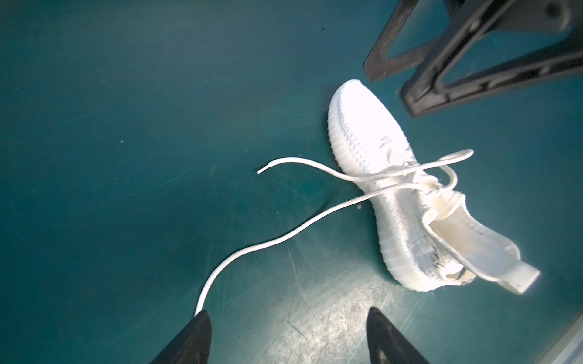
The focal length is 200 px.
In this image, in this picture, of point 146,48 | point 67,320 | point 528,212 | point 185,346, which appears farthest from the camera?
point 528,212

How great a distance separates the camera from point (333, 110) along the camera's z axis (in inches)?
9.63

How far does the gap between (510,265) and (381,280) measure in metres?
0.110

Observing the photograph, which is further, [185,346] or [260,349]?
[260,349]

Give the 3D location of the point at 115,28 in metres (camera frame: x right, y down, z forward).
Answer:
(-0.194, -0.178, 0.231)

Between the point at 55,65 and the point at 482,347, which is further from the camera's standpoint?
the point at 482,347

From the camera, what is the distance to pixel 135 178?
0.205 meters

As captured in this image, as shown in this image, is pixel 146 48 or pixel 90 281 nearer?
pixel 90 281

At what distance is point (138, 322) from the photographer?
183 mm

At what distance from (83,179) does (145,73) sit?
123 millimetres

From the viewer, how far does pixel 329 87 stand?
0.275 metres

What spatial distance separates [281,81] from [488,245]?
0.865ft

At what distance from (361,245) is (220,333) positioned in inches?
6.73

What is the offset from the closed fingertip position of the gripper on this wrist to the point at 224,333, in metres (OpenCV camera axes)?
(-0.059, 0.070, 0.101)

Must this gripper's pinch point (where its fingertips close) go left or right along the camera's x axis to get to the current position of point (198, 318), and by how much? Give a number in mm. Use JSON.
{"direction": "left", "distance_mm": 35}

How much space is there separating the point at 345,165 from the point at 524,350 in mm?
319

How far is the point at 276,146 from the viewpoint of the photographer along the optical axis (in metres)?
0.242

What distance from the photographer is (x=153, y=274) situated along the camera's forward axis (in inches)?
7.57

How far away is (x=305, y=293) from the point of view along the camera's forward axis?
217 millimetres

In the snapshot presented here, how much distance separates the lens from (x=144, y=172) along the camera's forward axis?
20.8 centimetres

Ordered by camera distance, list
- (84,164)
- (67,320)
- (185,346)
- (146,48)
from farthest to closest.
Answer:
(146,48) → (84,164) → (67,320) → (185,346)

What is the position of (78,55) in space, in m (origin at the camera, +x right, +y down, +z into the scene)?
(-0.221, -0.142, 0.217)

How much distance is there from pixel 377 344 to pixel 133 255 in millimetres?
212

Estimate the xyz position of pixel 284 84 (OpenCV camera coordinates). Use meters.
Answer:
(-0.004, -0.134, 0.261)

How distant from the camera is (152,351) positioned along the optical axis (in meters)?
0.181

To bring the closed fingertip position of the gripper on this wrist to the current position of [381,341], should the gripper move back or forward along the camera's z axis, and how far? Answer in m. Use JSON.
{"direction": "back", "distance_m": 0.018}

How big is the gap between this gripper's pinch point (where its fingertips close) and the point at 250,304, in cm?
12.6
